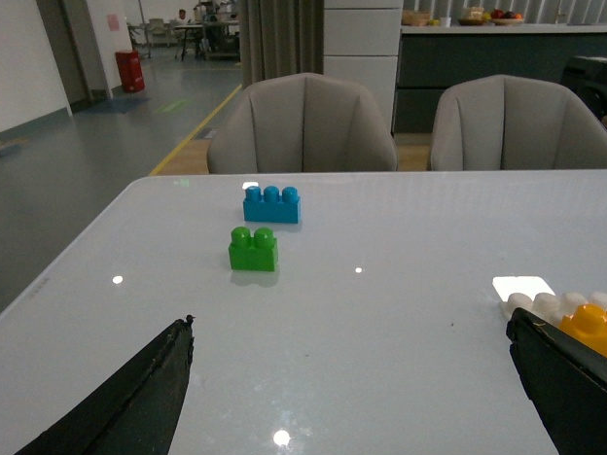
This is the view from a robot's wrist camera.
The spot at (66, 399) is at a depth of 15.2 in.
Of the spot at (406, 421) and the spot at (445, 112), the one in front from the camera's view is the spot at (406, 421).
The straight-line distance between the spot at (66, 399) and the spot at (584, 127) is 48.5 in.
